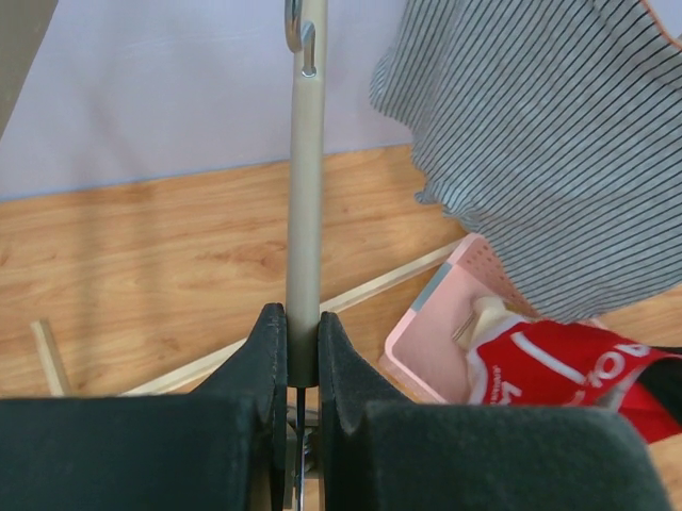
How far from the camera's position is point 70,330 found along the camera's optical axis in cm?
54.3

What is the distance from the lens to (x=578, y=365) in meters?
0.422

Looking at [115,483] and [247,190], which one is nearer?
[115,483]

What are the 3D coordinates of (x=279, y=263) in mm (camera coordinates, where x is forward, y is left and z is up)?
(627, 85, -11)

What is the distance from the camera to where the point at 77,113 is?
490 mm

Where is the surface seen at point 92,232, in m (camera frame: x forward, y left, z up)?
(0.594, 0.334, 0.031)

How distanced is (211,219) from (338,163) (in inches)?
8.29

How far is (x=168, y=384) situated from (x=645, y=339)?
656mm

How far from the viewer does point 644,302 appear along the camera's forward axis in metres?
0.706

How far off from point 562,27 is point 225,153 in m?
0.454

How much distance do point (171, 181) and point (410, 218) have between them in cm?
35.2

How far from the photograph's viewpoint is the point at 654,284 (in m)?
0.343

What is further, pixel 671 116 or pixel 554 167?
pixel 554 167

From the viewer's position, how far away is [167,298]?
58.0cm

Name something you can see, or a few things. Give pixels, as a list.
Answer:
- empty hanger [307,203]

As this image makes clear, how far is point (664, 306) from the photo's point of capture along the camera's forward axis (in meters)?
0.711

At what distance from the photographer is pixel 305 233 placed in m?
0.129

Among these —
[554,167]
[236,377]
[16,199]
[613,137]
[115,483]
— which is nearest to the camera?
[115,483]
